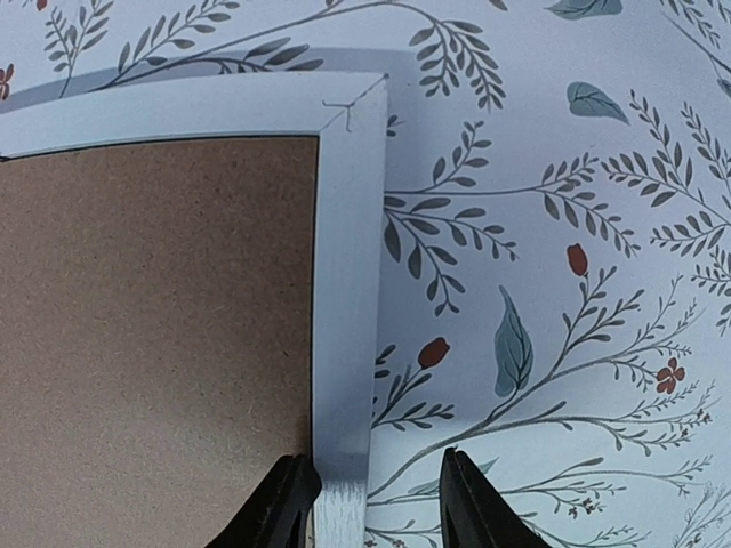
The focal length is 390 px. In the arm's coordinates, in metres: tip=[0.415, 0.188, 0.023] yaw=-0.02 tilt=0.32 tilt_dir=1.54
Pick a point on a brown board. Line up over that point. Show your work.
Brown board: at (155, 262)
Spot straight below the gripper: (372, 466)
Error right in the picture ≈ -0.055 m
Error up in the picture ≈ 0.056 m
Picture right, in the arm's axes = (cos(yaw), sin(yaw)) = (cos(-0.02), sin(-0.02)) = (1.000, -0.020)
Picture up, in the arm's axes = (-sin(yaw), cos(yaw)) = (0.020, 1.000)
Move = error right × picture right + error up × picture up = -0.055 × (1.000, -0.020) + 0.056 × (0.020, 1.000) = (-0.054, 0.057) m
Target = tip + move = (0.415, 0.188) + (-0.054, 0.057) = (0.361, 0.245) m
Distance to move = √((-0.054)² + 0.057²) = 0.079 m
Lined up before moving (within 0.02 m)? 0.079 ≥ 0.02, so no
